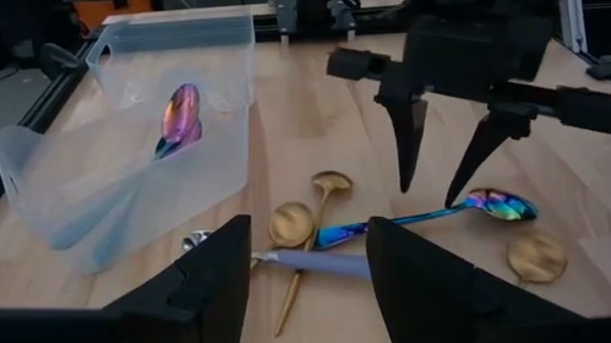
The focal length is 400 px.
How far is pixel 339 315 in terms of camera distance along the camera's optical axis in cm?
28.9

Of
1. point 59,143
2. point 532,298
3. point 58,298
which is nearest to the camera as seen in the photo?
point 532,298

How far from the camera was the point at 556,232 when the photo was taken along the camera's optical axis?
34.6cm

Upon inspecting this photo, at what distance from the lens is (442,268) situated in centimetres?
7.5

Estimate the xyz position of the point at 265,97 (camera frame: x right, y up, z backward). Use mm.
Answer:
(-54, 97, -518)

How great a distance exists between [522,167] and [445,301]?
0.391 m

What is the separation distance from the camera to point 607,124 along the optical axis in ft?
0.752

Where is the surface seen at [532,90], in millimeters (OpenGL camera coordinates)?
(141, 51, -255)

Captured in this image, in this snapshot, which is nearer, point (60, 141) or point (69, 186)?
point (69, 186)

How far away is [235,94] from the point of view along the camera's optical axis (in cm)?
52.0

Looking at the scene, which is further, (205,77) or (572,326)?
(205,77)

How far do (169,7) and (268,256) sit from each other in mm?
2974

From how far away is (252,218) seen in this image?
359mm

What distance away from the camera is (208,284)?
6.5 centimetres

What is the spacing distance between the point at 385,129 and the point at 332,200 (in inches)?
5.18

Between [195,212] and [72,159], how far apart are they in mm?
173

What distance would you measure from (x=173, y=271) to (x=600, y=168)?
0.461 m

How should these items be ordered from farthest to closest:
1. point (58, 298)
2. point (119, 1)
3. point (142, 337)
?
point (119, 1) > point (58, 298) > point (142, 337)

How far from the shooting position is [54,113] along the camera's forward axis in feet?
1.613

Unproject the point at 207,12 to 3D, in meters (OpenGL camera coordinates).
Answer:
(-0.191, 0.308, -0.755)

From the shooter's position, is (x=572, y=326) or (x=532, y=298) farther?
(x=532, y=298)

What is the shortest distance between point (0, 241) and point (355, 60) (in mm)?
345

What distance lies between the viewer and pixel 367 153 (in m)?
0.427
